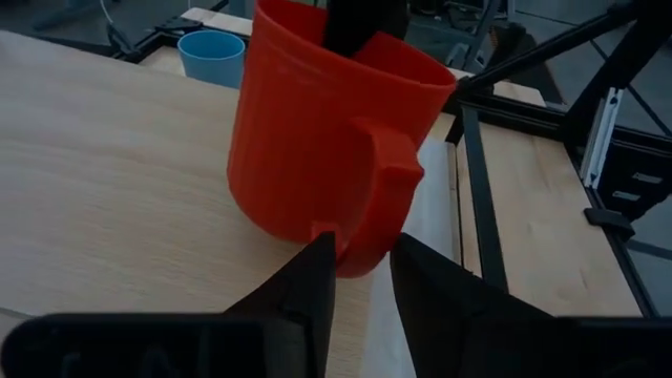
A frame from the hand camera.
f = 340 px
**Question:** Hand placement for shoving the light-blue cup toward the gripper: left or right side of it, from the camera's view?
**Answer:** Left

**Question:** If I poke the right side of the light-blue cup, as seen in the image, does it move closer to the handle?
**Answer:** No

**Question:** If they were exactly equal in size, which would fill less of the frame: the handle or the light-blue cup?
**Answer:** The light-blue cup

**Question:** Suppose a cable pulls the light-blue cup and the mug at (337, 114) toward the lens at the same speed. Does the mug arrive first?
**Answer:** Yes

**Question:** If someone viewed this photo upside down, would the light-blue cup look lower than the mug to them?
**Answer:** Yes

